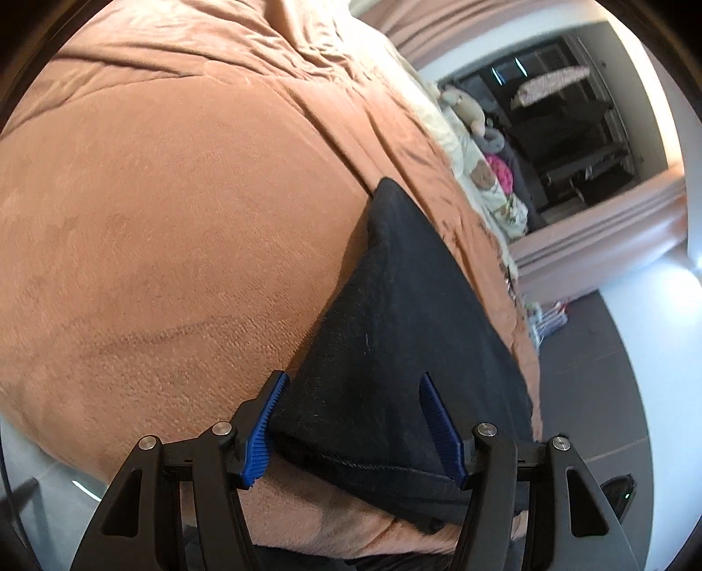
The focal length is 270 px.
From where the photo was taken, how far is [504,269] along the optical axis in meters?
0.855

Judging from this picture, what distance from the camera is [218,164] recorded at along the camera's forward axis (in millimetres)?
125

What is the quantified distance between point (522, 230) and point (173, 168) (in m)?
1.985

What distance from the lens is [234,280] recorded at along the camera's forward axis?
0.112m

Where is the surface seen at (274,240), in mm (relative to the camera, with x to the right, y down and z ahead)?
(-43, -34, 141)

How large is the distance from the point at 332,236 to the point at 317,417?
126mm

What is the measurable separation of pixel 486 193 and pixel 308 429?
1.774 meters

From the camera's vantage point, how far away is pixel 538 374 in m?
0.792

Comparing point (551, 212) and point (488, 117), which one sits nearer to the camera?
point (488, 117)

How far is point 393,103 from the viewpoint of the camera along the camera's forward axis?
2.088ft

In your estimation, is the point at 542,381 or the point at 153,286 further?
the point at 542,381

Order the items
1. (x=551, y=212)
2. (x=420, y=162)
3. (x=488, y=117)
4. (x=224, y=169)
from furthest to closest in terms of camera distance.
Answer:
(x=551, y=212)
(x=488, y=117)
(x=420, y=162)
(x=224, y=169)

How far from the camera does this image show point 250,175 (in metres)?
0.143

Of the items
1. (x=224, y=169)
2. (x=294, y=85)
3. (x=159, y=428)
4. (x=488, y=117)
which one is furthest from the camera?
(x=488, y=117)

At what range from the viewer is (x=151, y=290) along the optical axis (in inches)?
3.10

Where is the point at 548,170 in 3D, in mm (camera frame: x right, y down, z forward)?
(1414, -957, 1393)

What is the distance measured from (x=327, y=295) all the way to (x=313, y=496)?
0.361 feet

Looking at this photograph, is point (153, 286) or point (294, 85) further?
point (294, 85)

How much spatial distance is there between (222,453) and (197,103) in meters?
0.199

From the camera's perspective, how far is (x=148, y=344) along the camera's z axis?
72 millimetres

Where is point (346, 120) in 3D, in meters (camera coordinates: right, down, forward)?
(-0.010, -0.271, 0.336)

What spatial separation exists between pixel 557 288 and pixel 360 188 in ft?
6.478

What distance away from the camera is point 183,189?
0.102 meters
